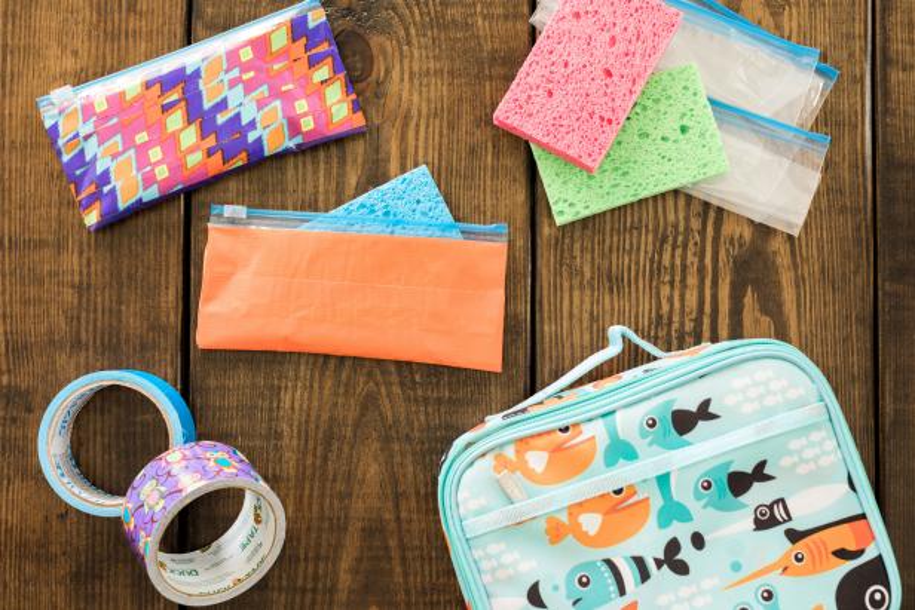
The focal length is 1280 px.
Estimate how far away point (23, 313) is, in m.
0.75
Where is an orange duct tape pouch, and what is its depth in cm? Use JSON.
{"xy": [352, 288], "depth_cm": 74.5}
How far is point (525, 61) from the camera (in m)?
0.75
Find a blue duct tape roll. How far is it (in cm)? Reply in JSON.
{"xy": [63, 434], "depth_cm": 72.1}
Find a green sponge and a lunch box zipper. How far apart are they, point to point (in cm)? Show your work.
Green sponge: pixel (642, 152), depth ≈ 74.5 cm
Lunch box zipper: pixel (646, 471), depth ≈ 68.9 cm
Gap in the image plane ≈ 17.9 cm
Depth gap = 74.5 - 68.9 = 5.6 cm
Total distance = sqrt(gap in the image plane^2 + depth gap^2) = sqrt(17.9^2 + 5.6^2) = 18.8 cm
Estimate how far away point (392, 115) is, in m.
0.76
